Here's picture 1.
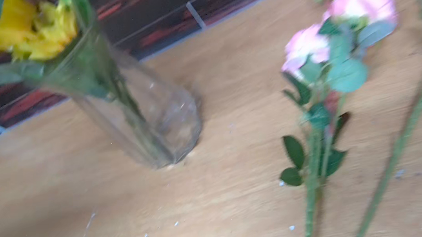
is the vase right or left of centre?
left
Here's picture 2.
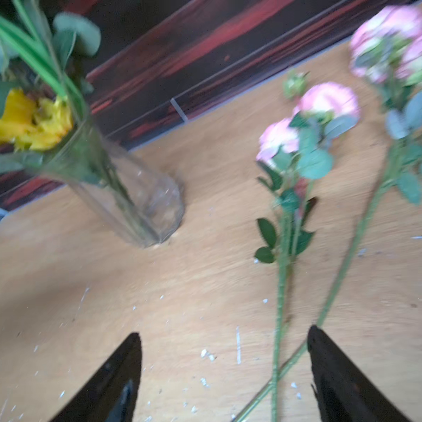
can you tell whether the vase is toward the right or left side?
left
